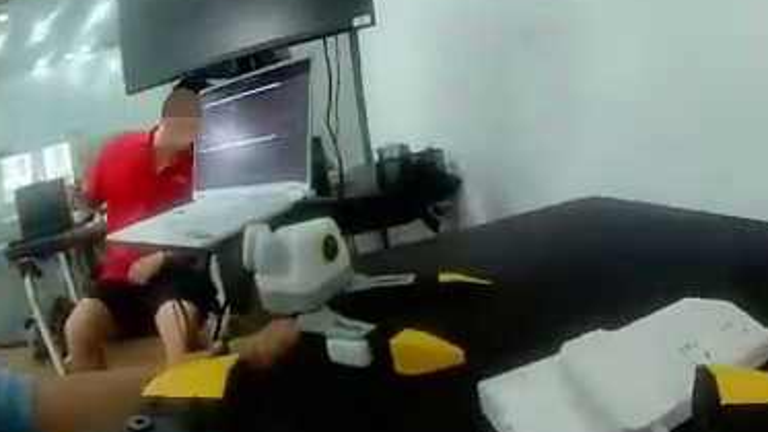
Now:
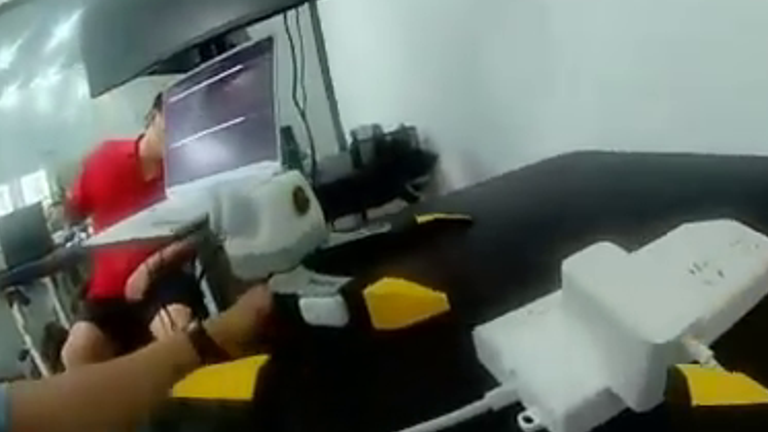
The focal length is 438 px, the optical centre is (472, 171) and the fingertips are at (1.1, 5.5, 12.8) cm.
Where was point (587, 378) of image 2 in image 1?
out of view
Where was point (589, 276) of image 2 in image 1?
[580, 361]
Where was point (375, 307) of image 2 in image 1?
[398, 354]
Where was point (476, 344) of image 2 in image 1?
[481, 397]
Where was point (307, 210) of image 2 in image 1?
[335, 257]
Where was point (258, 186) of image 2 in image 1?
[290, 229]
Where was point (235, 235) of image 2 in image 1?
[266, 272]
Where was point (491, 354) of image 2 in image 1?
[493, 408]
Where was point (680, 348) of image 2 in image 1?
out of view
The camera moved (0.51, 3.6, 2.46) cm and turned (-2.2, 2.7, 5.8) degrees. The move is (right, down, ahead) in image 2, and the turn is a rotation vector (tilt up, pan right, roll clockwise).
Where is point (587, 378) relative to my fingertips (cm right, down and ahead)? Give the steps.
Same point in image 1: out of view, so can't triangulate
Depth by eye ≈ 18.3 cm
Right of the camera ≈ 5.4 cm
Down from the camera ≈ 9.7 cm
Offset = (right, down, depth) - fingertips = (5.4, 9.7, 18.3) - (1.1, 5.5, 12.8) = (4.3, 4.2, 5.5) cm
Would the fingertips close on that exact spot? no
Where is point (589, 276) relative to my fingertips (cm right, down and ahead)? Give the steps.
Same point in image 1: (580, 361)
Lens distortion: too large to triangulate
Depth by eye ≈ 17.6 cm
Right of the camera ≈ 4.9 cm
Down from the camera ≈ 4.4 cm
Offset = (right, down, depth) - fingertips = (4.9, 4.4, 17.6) - (1.1, 5.5, 12.8) = (3.8, -1.1, 4.8) cm
Would the fingertips close on that exact spot? no
